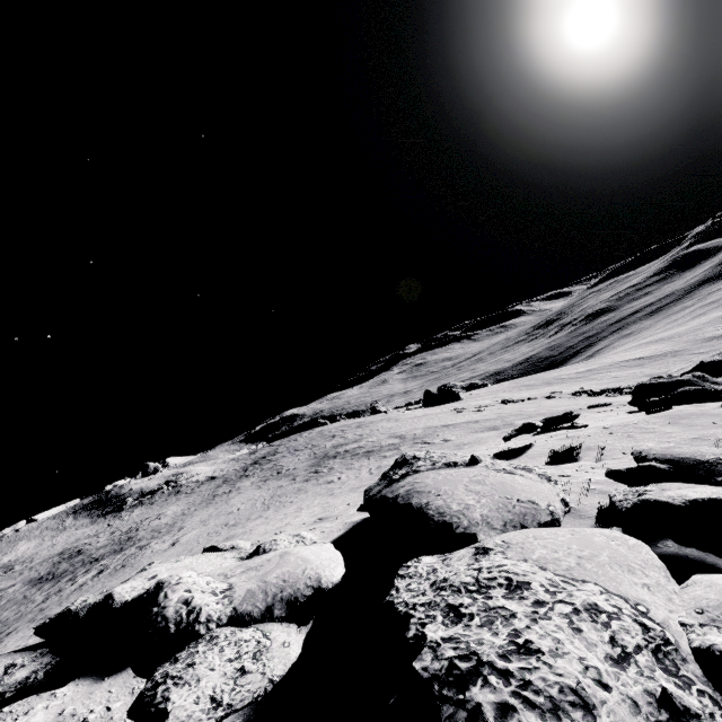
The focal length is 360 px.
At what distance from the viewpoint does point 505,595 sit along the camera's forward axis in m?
1.51

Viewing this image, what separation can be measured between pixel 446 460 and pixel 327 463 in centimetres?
2227

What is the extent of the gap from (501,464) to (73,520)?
70986mm

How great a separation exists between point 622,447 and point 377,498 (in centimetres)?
571

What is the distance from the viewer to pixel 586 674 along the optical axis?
1067 millimetres

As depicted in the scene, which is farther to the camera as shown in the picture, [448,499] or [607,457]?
[607,457]

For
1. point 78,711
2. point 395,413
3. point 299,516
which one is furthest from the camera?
point 395,413

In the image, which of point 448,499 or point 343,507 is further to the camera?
point 343,507

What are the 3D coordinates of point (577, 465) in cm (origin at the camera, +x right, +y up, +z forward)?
(378, -182, 631)

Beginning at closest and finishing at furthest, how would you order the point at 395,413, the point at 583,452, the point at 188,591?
the point at 188,591 → the point at 583,452 → the point at 395,413

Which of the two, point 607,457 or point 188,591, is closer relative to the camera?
point 188,591

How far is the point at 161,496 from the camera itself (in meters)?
53.4

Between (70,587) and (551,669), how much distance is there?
1000 inches

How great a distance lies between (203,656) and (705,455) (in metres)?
4.87

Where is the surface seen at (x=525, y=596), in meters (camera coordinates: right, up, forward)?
(0.68, -0.97, 1.49)

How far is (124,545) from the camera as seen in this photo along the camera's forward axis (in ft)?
86.6

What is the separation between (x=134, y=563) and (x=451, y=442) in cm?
1582

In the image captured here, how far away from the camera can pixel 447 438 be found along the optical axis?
1936cm

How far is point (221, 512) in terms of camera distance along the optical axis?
21.7 m

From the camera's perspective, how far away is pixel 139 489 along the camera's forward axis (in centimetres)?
5900

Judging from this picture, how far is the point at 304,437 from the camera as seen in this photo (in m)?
56.1

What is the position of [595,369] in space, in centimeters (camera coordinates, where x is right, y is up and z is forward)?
(3161, -114, 4875)

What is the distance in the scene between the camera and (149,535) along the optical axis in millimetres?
25891
